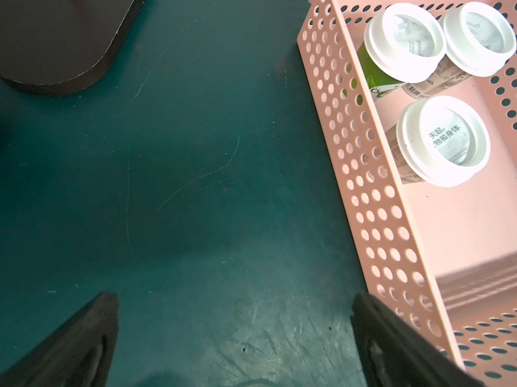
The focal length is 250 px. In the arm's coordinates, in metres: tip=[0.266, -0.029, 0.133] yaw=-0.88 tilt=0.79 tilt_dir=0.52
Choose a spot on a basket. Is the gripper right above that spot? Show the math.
Basket: at (481, 230)
Going straight down, the gripper lands at: (213, 278)
Offset right in the picture ≈ 0.285 m
Offset up in the picture ≈ 0.039 m
Picture right, in the arm's axes = (cos(yaw), sin(yaw)) = (cos(-0.88), sin(-0.88)) = (0.637, -0.771)
Picture up, in the arm's axes = (-sin(yaw), cos(yaw)) = (0.771, 0.637)
Move = offset right × picture right + offset up × picture up = 0.285 × (0.637, -0.771) + 0.039 × (0.771, 0.637) = (0.212, -0.195) m
Goal = tip + move = (0.266, -0.029) + (0.212, -0.195) = (0.478, -0.224) m
Distance to move = √(0.212² + (-0.195)²) = 0.288 m
Lined up (within 0.02 m)? 0.288 ≥ 0.02, so no
